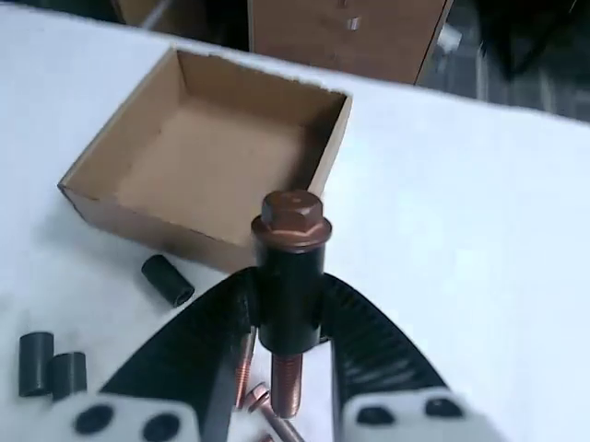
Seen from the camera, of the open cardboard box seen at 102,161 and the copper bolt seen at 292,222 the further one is the open cardboard box.
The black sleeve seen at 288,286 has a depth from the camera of 12 cm.
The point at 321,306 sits 13 cm from the camera.
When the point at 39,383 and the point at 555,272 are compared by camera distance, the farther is the point at 555,272.
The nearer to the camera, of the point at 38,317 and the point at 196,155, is the point at 38,317.
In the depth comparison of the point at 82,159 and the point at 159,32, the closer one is the point at 82,159.
